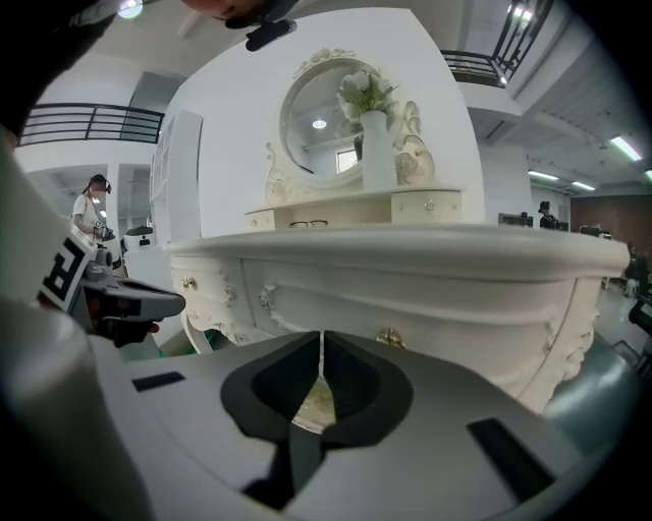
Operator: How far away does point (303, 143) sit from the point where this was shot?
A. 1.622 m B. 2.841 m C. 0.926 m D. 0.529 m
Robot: D
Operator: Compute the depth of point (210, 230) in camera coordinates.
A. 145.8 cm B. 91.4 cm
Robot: B
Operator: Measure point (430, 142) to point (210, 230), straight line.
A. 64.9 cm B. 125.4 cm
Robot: B
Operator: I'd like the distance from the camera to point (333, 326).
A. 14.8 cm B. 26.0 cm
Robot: A
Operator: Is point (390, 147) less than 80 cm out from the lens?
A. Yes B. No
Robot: A
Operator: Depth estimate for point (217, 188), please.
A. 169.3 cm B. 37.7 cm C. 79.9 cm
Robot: C
